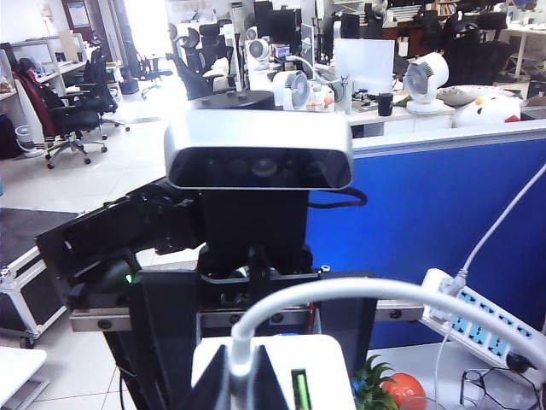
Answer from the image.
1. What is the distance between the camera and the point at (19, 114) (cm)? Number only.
371.1
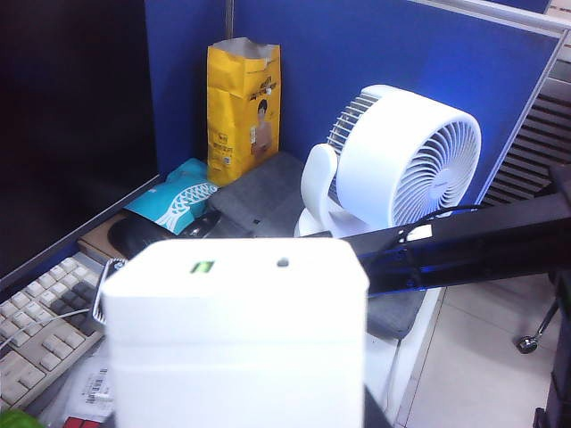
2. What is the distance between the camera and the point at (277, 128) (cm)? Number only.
90.6
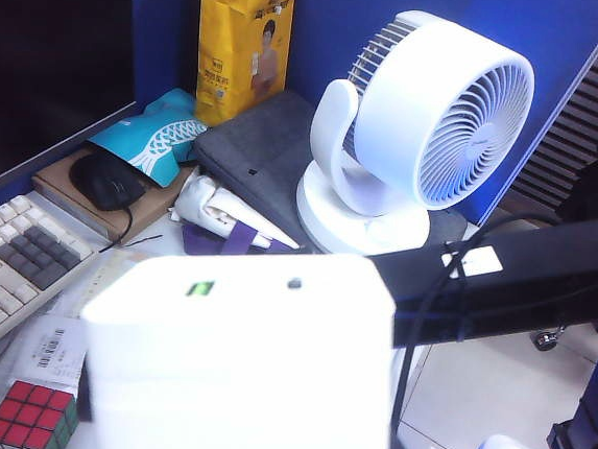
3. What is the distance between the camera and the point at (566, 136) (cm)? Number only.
209.9
